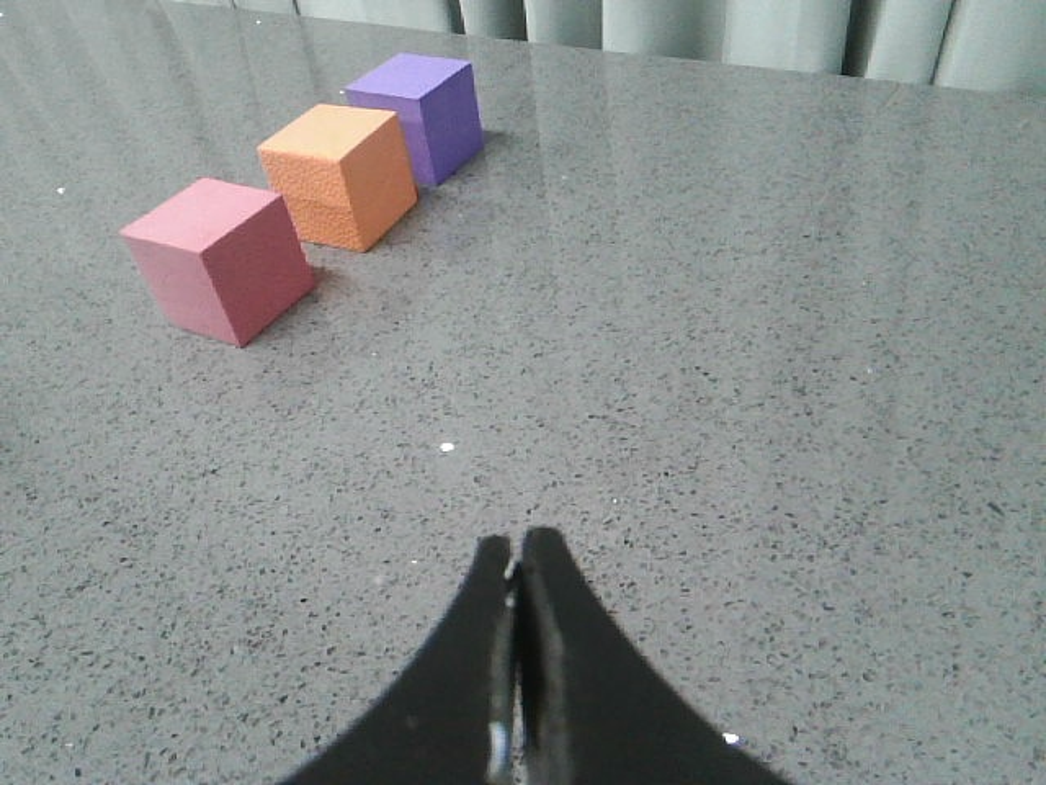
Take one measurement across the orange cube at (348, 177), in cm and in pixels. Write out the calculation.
True size ≈ 8.9 cm
Opposite edges: (310, 109), (381, 236)
Size in pixels = sqrt((381 - 310)^2 + (236 - 109)^2) = 145 px
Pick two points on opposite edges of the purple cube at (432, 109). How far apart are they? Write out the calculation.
True size ≈ 8.2 cm
Opposite edges: (389, 59), (472, 154)
Size in pixels = sqrt((472 - 389)^2 + (154 - 59)^2) = 126 px
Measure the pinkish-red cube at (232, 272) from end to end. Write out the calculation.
True size ≈ 8.3 cm
Opposite edges: (182, 192), (266, 324)
Size in pixels = sqrt((266 - 182)^2 + (324 - 192)^2) = 156 px
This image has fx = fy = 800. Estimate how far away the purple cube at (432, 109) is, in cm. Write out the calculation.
Depth = focal length * true size / size in pixels = 800 * 8.2 / 126 = 52.1 cm
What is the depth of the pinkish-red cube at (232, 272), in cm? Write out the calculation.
Depth = focal length * true size / size in pixels = 800 * 8.3 / 156 = 42.6 cm
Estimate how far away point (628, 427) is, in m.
0.348
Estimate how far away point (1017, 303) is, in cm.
37.8
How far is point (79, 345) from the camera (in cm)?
44.3
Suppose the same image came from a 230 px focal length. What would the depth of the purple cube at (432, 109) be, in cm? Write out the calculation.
Depth = focal length * true size / size in pixels = 230 * 8.2 / 126 = 15.0 cm
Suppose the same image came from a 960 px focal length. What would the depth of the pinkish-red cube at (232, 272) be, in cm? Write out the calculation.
Depth = focal length * true size / size in pixels = 960 * 8.3 / 156 = 51.1 cm
